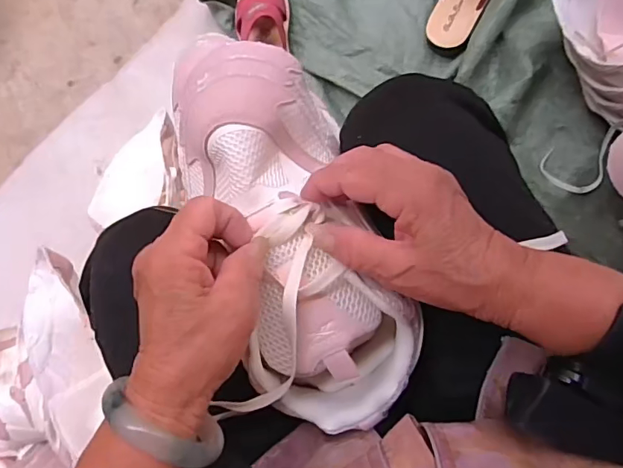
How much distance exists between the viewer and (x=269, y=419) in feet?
1.17

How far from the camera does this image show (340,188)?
0.862 ft

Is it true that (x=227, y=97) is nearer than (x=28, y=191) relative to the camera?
Yes

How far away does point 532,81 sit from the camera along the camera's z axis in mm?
714

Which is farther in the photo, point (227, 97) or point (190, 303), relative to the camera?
point (227, 97)

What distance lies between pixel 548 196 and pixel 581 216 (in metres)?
0.05

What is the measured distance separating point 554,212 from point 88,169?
75.3 centimetres

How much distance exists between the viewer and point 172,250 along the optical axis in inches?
9.55

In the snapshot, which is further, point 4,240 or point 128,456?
point 4,240

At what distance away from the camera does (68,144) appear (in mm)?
852

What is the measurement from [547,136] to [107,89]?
713 mm

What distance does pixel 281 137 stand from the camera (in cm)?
31.3

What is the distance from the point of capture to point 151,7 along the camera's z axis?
0.83 meters

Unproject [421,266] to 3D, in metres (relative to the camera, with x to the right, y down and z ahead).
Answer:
(0.056, 0.016, 0.249)

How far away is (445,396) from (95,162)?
727 mm

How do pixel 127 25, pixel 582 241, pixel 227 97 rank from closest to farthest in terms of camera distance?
pixel 227 97
pixel 582 241
pixel 127 25

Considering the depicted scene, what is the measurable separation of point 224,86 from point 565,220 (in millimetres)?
574

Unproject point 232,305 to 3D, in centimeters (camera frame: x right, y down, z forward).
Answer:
(-3.8, 3.5, 23.8)

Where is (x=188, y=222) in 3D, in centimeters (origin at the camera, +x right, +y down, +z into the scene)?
(-6.4, -0.6, 25.3)

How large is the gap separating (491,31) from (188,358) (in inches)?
25.85

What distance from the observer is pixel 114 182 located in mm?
769

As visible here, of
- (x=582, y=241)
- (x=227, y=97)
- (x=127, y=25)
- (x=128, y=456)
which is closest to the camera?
(x=128, y=456)

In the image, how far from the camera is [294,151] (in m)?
0.32
